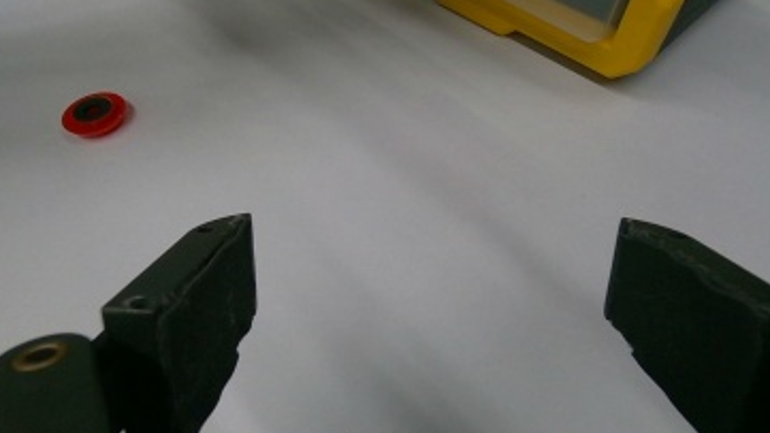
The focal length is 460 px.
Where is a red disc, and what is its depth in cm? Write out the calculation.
Location: (94, 114)
Edges: (65, 114), (126, 114)
Size in pixels = 126 - 65 = 61 px
Real size ≈ 3.0 cm
Distance = focal length · real size / size in pixels = 460 · 3.0 / 61 = 22.6 cm
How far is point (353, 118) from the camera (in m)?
0.227
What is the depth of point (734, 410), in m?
0.069
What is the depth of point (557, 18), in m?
0.235
